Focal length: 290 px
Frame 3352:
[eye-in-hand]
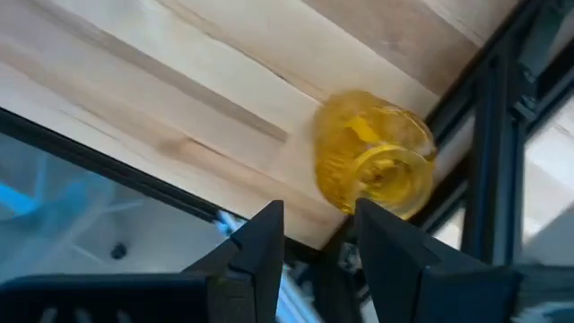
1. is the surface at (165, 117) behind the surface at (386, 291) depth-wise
yep
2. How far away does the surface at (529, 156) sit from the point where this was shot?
Looks like 264 mm.
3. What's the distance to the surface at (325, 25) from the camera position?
It's about 209 mm away.
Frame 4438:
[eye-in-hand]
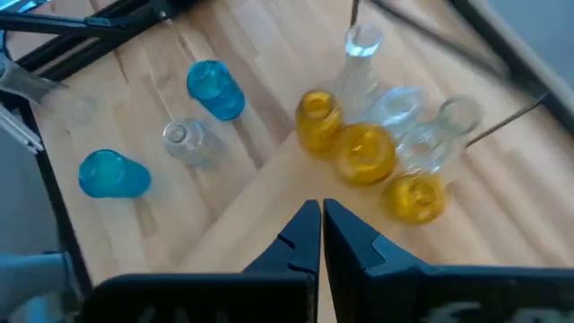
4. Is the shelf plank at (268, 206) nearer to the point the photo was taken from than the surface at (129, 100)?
yep
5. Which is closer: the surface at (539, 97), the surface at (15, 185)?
It looks like the surface at (539, 97) is nearer.
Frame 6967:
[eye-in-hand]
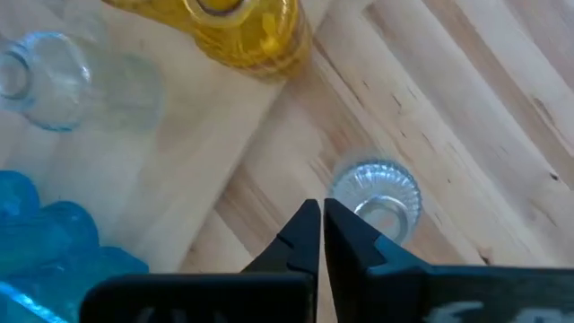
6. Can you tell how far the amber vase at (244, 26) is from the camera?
Around 133 mm.
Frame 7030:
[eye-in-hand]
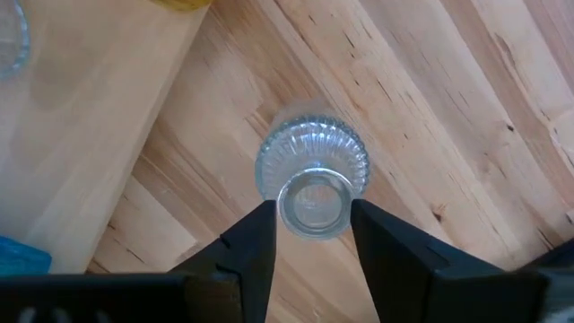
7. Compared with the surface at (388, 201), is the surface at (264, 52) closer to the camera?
yep
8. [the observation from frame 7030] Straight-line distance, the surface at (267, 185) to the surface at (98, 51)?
Roughly 142 mm.
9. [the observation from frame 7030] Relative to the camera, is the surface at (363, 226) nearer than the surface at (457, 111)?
yep
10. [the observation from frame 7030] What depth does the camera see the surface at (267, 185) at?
Roughly 114 mm from the viewpoint.
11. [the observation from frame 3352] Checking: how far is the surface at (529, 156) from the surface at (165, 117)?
It comes to 323 mm.
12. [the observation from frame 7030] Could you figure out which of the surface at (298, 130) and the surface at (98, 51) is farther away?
Looks like the surface at (98, 51).
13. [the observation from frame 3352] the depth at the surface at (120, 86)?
223 mm, roughly.
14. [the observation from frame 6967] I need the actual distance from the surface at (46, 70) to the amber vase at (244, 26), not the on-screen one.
Best guess: 121 mm.
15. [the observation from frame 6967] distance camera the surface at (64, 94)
The camera is 168 mm from the surface at (64, 94).
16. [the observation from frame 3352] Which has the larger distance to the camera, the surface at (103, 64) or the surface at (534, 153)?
The surface at (534, 153) is further away.
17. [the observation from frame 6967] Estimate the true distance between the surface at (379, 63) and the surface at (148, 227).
approx 254 mm
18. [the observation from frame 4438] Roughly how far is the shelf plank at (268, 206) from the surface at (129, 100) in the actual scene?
My estimate is 333 mm.
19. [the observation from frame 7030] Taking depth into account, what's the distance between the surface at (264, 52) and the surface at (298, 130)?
122 mm
